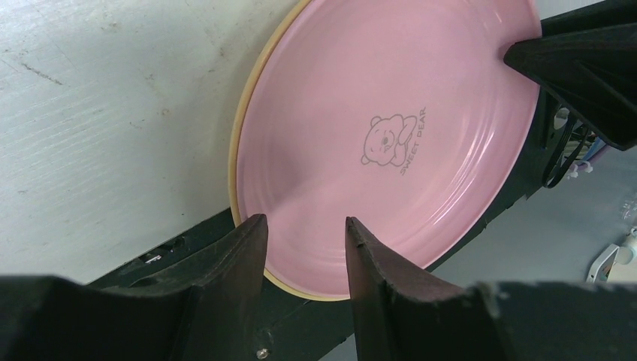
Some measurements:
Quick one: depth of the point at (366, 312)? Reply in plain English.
Looks like 8.2 cm.
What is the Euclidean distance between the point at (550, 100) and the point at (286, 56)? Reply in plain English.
Around 27.8 cm, point to point.
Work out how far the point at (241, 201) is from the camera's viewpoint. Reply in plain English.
14.8 cm or so.
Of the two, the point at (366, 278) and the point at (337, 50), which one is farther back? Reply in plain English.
It would be the point at (337, 50).
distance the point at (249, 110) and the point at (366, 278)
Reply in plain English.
8.5 cm
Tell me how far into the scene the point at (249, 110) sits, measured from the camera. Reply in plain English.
About 13.3 cm.
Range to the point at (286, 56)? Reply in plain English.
13.9 cm or so.
